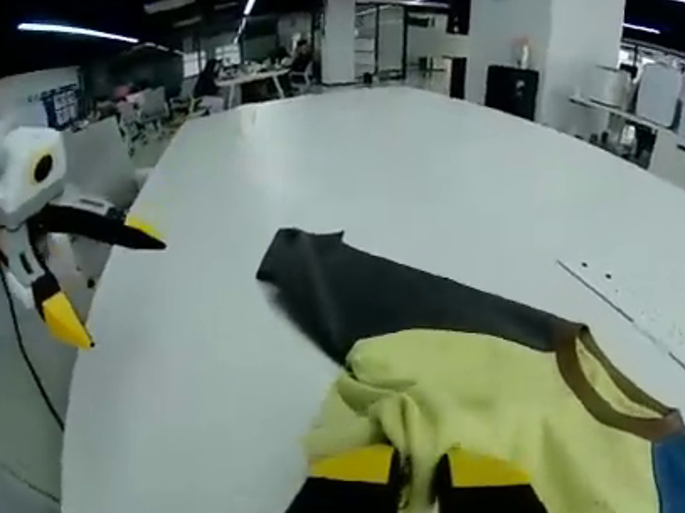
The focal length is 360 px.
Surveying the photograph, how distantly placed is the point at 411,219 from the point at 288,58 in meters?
5.92

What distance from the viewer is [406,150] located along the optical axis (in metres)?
0.74

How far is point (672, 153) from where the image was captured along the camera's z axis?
132.2 centimetres

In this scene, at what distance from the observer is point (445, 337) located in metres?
0.28

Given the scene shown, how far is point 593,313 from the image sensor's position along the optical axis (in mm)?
291

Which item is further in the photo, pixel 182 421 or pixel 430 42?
pixel 430 42

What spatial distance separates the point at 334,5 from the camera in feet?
16.97

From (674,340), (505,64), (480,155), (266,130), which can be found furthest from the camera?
(505,64)

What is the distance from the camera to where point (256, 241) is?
0.46 metres

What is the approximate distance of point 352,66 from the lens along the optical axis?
5776 millimetres

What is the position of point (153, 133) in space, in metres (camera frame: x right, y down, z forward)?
(-3.200, -2.029, 5.065)

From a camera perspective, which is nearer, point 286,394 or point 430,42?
point 286,394

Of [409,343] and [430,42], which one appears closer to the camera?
[409,343]

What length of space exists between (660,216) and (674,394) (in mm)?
445

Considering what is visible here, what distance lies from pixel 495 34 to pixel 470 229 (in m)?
2.79

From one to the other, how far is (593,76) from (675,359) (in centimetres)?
245.7

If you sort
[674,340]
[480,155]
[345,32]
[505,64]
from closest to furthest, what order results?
1. [674,340]
2. [480,155]
3. [505,64]
4. [345,32]

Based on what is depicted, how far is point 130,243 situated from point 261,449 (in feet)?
0.68

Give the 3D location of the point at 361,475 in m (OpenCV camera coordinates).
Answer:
(0.003, 0.061, 0.086)

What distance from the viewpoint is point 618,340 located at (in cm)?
25.6

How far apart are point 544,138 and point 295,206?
0.76 meters

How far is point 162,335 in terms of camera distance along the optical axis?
0.33 meters

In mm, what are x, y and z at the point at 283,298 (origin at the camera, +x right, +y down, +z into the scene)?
(-61, 42, 360)
